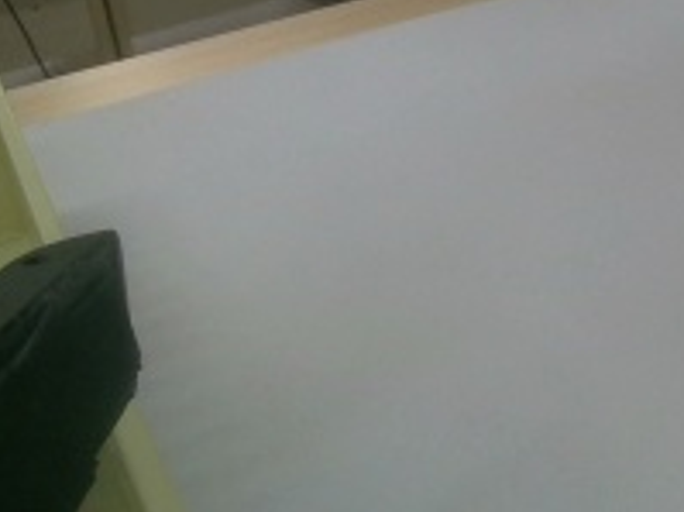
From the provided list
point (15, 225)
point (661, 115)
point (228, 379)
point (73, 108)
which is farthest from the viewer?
point (73, 108)

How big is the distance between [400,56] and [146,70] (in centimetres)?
17.8

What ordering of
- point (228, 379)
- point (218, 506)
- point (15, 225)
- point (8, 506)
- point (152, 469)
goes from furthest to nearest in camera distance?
point (15, 225) → point (228, 379) → point (218, 506) → point (152, 469) → point (8, 506)

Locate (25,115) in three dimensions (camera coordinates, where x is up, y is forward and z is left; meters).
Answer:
(0.088, 0.469, 0.194)

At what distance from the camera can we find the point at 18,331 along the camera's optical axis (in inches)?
2.91

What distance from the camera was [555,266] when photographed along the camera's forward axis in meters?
0.31

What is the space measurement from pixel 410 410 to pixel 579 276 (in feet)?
0.32

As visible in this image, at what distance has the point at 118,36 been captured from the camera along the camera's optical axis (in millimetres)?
1540

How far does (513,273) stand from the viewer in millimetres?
306

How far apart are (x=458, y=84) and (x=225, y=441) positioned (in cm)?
26.7

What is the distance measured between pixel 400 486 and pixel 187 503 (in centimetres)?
6.5

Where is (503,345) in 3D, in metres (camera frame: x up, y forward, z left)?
(-0.033, 0.276, -0.060)

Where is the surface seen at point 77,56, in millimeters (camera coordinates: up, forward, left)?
(399, 1502, 525)

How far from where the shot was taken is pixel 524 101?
1.360 ft

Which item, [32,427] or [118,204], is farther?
[118,204]

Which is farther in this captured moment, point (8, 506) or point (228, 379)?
point (228, 379)

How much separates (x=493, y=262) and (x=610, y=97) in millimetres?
166

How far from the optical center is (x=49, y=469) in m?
0.08

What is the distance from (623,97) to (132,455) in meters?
0.36

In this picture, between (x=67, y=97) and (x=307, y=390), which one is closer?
(x=307, y=390)

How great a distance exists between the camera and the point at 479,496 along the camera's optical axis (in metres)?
0.23

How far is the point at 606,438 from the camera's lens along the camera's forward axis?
24.1 centimetres

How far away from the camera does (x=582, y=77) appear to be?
0.43 meters
